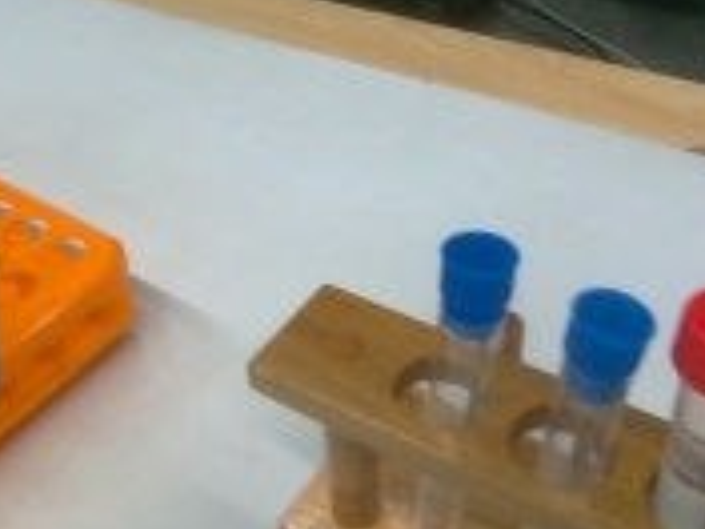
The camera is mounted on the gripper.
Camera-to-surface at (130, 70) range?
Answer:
Roughly 51.9cm.
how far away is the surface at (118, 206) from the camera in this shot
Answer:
Roughly 41.5cm.
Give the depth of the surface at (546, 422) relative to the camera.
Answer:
Roughly 19.7cm.
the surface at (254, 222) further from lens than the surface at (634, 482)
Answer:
Yes.
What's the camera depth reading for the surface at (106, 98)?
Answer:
Roughly 49.2cm.
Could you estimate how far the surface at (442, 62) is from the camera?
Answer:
Roughly 53.6cm.
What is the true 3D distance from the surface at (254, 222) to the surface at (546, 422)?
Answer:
Roughly 22.6cm.
